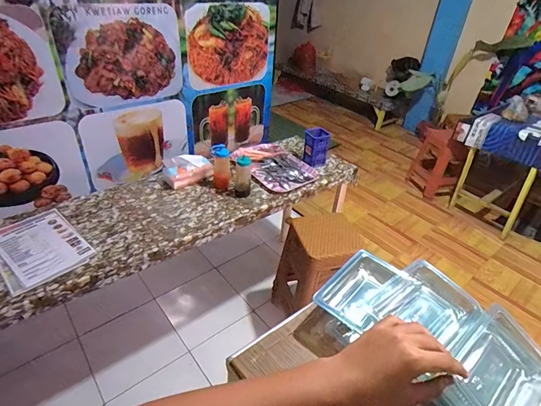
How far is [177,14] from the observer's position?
1.735 m

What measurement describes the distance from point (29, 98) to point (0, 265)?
0.775 m

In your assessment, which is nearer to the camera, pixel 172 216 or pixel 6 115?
pixel 172 216

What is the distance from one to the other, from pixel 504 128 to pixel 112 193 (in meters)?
2.559

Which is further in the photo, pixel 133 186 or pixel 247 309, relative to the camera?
pixel 247 309

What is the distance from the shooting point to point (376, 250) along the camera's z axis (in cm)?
240.9

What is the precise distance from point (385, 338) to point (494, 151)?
100.84 inches

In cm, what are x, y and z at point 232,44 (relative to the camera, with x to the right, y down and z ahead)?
(-22.2, -94.2, 202.6)

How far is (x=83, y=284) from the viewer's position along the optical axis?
1055 mm

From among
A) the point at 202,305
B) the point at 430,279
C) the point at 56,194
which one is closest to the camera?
the point at 430,279

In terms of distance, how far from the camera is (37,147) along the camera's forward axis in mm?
1538

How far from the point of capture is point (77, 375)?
1.793 m

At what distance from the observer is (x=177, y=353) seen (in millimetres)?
1730

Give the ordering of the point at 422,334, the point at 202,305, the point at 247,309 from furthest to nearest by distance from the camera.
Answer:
1. the point at 202,305
2. the point at 247,309
3. the point at 422,334

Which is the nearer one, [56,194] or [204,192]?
[204,192]

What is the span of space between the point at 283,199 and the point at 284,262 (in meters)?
0.474

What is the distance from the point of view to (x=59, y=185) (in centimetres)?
167.7

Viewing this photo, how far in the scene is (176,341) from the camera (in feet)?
5.638

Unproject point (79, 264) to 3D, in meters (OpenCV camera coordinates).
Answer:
(-0.603, 0.195, 1.080)

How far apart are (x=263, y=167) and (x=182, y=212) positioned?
49.5 cm

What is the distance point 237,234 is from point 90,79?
3.614ft

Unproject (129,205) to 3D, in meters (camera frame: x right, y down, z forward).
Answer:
(-0.558, 0.010, 1.349)

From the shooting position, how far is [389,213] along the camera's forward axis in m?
2.819
